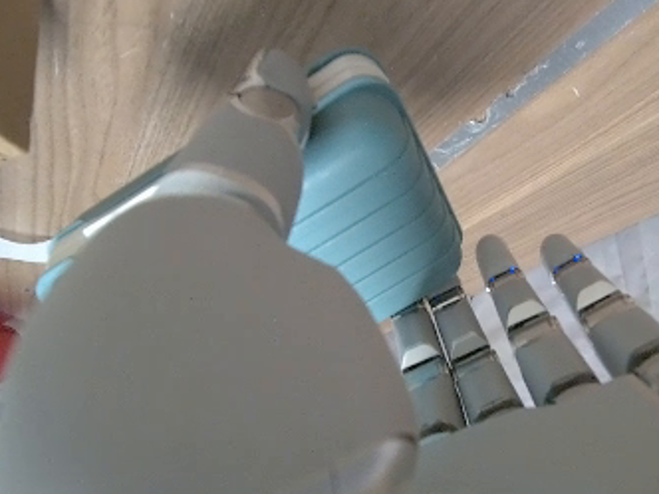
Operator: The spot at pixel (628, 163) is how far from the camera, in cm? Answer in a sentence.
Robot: From the viewpoint of this photo, the spot at pixel (628, 163) is 30.6 centimetres away.
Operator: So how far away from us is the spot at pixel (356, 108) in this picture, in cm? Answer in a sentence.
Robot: From where the picture was taken, the spot at pixel (356, 108) is about 11.5 centimetres away.
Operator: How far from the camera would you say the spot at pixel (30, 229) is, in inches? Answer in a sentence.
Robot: The camera is separated from the spot at pixel (30, 229) by 14.3 inches.
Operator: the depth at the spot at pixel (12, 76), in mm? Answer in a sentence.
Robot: In camera coordinates, the spot at pixel (12, 76) has a depth of 174 millimetres.
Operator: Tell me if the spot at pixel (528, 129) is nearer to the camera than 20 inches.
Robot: Yes.
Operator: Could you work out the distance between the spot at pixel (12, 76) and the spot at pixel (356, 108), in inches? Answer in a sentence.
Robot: A string stretched from the spot at pixel (12, 76) to the spot at pixel (356, 108) would measure 4.7 inches.
